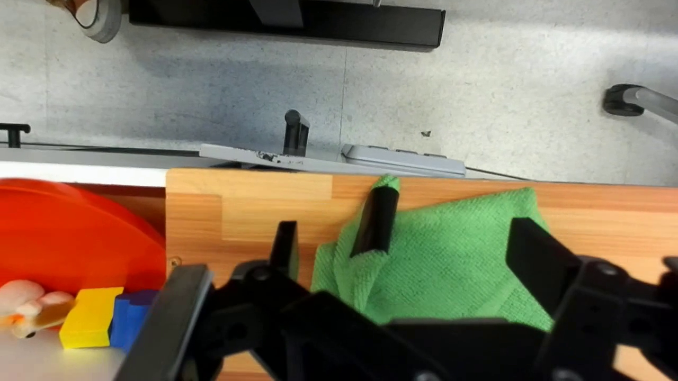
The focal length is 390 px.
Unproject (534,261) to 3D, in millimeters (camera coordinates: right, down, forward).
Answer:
(70, 25, 140)

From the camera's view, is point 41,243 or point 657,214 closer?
point 657,214

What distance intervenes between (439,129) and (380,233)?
636mm

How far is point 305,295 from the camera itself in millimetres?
99

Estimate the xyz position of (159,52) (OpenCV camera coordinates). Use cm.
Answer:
(-37.3, -28.8, 80.4)

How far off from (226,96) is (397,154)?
0.558 m

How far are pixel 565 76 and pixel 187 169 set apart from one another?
819 millimetres

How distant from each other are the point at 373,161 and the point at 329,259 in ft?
0.444

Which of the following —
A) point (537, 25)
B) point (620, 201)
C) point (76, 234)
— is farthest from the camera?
point (537, 25)

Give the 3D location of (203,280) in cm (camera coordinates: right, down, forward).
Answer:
(-3.8, 2.5, 10.9)

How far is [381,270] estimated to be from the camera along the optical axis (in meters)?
0.249

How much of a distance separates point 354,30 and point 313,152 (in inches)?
10.08

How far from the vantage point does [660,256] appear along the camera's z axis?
0.857 ft

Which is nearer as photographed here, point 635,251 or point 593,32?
point 635,251

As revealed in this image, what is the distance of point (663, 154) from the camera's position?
2.698ft

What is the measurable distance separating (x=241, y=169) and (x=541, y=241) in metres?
0.185

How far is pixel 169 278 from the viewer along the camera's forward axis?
110 millimetres

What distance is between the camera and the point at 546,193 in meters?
0.255

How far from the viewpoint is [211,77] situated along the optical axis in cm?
81.0

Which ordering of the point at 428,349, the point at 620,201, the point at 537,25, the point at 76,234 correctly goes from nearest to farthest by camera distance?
the point at 428,349
the point at 620,201
the point at 76,234
the point at 537,25

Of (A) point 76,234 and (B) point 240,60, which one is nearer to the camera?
(A) point 76,234

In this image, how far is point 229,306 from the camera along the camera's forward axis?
0.110 m

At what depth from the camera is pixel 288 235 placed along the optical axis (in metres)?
0.140
